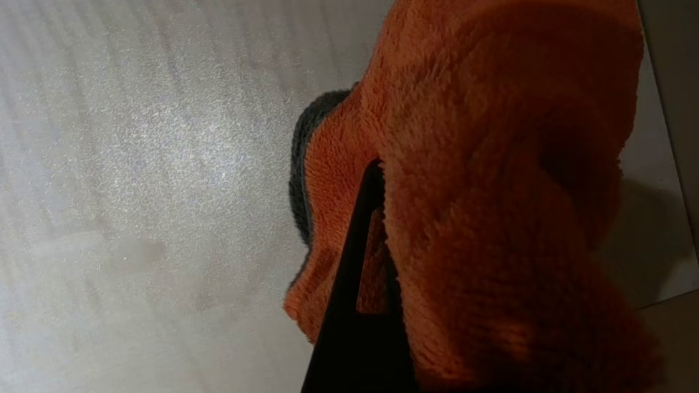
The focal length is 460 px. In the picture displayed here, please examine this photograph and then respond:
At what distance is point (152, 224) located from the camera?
23.2 cm

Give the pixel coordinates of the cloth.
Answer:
(498,169)

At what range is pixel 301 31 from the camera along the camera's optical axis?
0.730ft

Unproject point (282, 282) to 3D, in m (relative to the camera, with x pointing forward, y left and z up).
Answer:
(0.235, 0.033, -0.043)

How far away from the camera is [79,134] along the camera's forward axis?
22.9 centimetres

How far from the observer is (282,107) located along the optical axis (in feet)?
0.74

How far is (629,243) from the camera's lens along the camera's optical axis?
0.754 feet

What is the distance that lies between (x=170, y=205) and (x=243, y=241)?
3.9cm

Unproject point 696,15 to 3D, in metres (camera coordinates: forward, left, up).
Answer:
(0.175, -0.141, 0.074)

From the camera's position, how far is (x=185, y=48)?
0.735 feet

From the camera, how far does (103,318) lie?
0.24 m

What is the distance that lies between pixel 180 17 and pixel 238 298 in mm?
139

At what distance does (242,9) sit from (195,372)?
18.0cm

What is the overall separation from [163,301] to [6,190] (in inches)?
3.54

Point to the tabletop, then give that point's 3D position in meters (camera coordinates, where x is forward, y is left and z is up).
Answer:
(103,182), at (0.231, 0.118, 0.007)

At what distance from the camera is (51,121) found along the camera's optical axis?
0.23 metres
